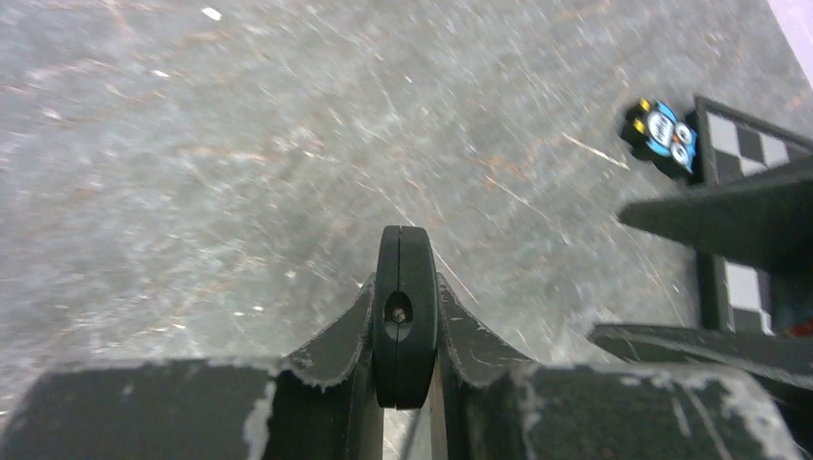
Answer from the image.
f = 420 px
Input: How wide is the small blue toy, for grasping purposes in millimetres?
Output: 72
